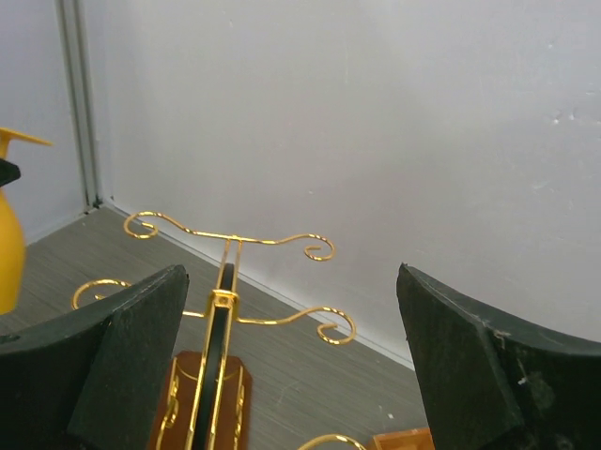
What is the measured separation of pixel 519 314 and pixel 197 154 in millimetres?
593

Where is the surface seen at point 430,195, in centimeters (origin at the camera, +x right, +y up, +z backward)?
(19.3, 4.8, -52.7)

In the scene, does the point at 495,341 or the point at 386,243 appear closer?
the point at 495,341

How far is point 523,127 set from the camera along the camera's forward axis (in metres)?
0.44

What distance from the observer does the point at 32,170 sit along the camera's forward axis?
694 mm

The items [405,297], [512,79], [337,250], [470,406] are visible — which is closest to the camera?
[470,406]

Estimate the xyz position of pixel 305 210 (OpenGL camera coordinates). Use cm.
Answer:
(1.7, 3.2, -62.8)

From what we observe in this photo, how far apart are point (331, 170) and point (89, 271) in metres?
0.47

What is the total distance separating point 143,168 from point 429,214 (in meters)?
0.56

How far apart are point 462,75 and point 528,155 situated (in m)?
0.13

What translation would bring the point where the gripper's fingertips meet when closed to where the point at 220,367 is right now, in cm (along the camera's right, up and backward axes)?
(-5.5, -8.7, -13.0)

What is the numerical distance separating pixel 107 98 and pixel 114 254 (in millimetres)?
298

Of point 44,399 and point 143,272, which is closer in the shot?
point 44,399

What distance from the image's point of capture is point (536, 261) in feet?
1.66

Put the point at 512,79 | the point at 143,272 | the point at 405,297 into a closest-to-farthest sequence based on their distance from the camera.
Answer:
1. the point at 405,297
2. the point at 512,79
3. the point at 143,272

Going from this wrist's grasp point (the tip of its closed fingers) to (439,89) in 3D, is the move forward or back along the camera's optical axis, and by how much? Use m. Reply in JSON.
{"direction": "forward", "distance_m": 0.309}

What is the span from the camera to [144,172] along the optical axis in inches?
29.48

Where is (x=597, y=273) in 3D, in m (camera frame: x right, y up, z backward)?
(0.397, -0.058, -0.480)

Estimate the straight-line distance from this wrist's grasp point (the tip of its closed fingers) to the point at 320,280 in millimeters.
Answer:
546

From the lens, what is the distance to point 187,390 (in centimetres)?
52.4

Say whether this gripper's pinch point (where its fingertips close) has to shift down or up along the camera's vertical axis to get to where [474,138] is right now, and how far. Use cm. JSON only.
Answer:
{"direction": "up", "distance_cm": 13.4}

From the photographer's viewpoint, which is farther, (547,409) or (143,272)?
(143,272)

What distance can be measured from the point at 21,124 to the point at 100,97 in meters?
0.14

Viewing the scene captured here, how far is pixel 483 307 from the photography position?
96 millimetres

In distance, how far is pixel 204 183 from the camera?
69.6cm

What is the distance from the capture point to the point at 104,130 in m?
0.74

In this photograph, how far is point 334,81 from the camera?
508mm
